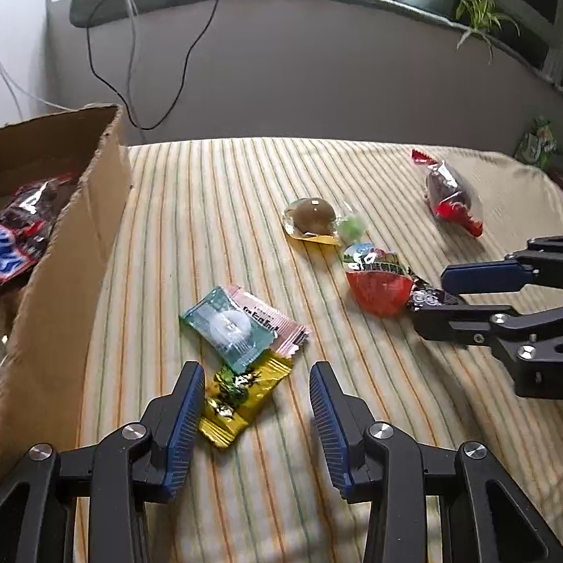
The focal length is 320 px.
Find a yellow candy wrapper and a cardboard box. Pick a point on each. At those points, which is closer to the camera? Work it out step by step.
Yellow candy wrapper: at (235, 396), depth ≈ 12.1 cm
Cardboard box: at (40, 361), depth ≈ 8.4 cm
Compare the depths: 8.4 < 12.1
Closer to the camera: cardboard box
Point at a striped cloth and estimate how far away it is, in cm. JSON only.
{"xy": [258, 536], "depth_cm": 9.1}
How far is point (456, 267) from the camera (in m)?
0.165
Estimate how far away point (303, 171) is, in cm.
24.9
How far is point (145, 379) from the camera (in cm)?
13.1
